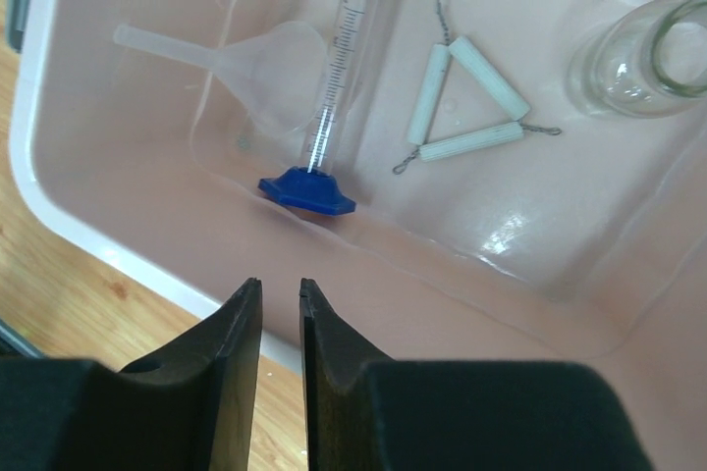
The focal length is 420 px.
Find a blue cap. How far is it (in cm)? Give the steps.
Pixel: (305, 190)
Endpoints: (262, 179), (349, 198)
Size in pixels = √((349 - 262)² + (198 - 179)²) = 89 px
Real size ≈ 5.2 cm
Distance = focal length × real size / size in pixels = 420 × 5.2 / 89 = 24.5 cm
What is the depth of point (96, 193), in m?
0.18
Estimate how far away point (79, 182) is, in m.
0.18
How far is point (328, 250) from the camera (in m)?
0.22
